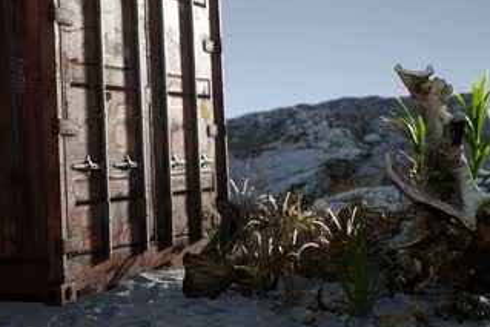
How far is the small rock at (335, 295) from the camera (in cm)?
557.8
